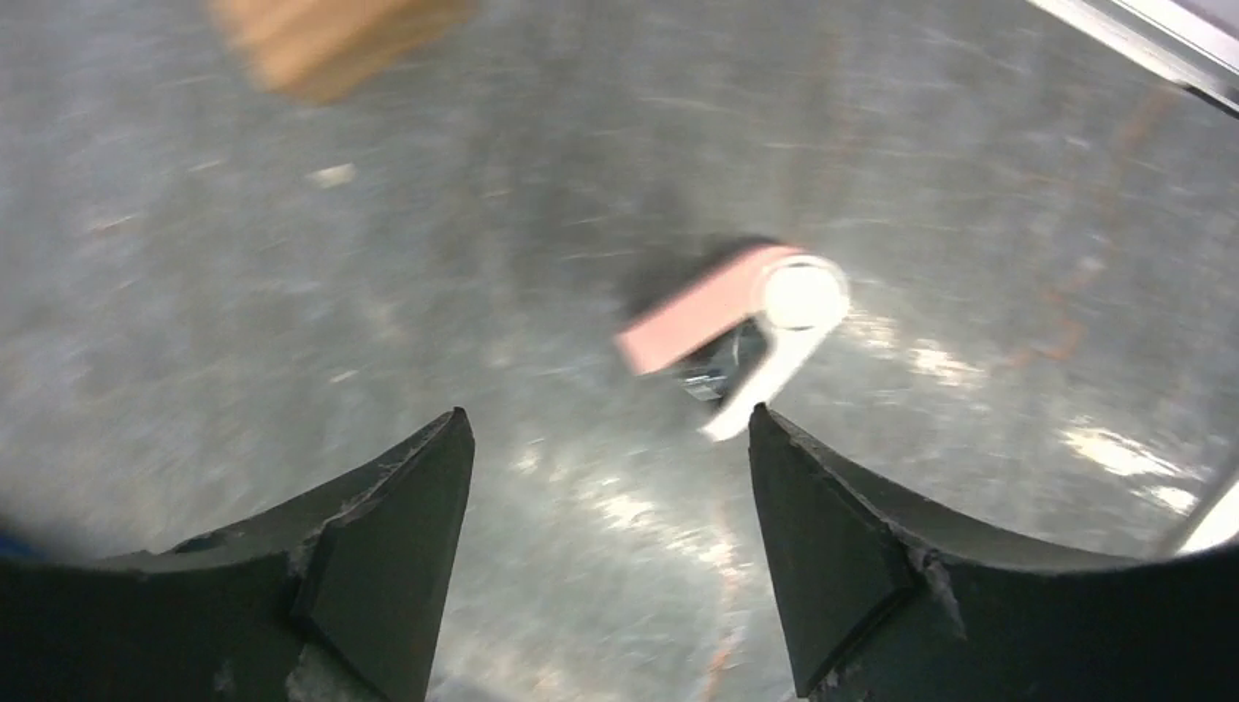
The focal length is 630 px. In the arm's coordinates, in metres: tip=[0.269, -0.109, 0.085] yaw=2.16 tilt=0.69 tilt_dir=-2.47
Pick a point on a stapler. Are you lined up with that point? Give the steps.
Stapler: at (741, 328)
Where the gripper would land if lowered vertically: (625, 357)
Error right in the picture ≈ 0.039 m
Error up in the picture ≈ 0.011 m
Picture right, in the arm's axes = (cos(yaw), sin(yaw)) = (cos(2.16), sin(2.16)) = (-0.556, 0.831)
Picture up, in the arm's axes = (-sin(yaw), cos(yaw)) = (-0.831, -0.556)
Move = error right · picture right + error up · picture up = 0.039 · (-0.556, 0.831) + 0.011 · (-0.831, -0.556) = (-0.031, 0.026) m
Target = tip + move = (0.269, -0.109) + (-0.031, 0.026) = (0.238, -0.083) m
Distance to move = √((-0.031)² + 0.026²) = 0.040 m
Lined up (within 0.02 m)? 0.040 ≥ 0.02, so no
